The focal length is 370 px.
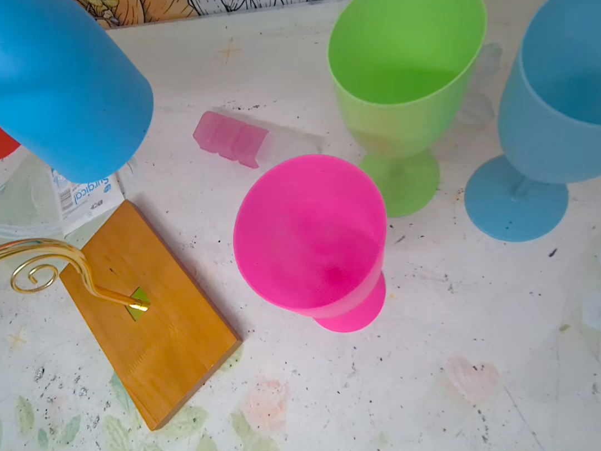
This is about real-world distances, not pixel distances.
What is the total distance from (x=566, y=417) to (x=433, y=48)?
266 millimetres

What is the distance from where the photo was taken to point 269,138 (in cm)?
40.1

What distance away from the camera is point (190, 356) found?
344mm

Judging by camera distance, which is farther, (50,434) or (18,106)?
(50,434)

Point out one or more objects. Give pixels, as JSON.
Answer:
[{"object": "upright pink glass", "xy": [308, 237]}]

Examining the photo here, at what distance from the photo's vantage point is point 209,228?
407 mm

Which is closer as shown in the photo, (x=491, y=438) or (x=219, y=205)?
(x=491, y=438)

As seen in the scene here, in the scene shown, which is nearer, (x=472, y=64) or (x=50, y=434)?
(x=472, y=64)

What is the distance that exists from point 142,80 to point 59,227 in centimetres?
31.8

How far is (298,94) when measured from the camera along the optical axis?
1.419 ft

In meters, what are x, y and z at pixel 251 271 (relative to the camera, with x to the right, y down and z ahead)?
(-0.030, 0.026, 0.213)

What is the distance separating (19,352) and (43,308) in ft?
0.190

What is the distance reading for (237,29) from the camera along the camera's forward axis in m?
0.483

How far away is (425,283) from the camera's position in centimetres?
34.3

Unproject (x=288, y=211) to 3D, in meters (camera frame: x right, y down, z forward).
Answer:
(-0.010, -0.008, 0.248)

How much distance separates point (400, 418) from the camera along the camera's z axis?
0.314 metres

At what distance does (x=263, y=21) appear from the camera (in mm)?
475

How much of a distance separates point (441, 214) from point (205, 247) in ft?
0.775
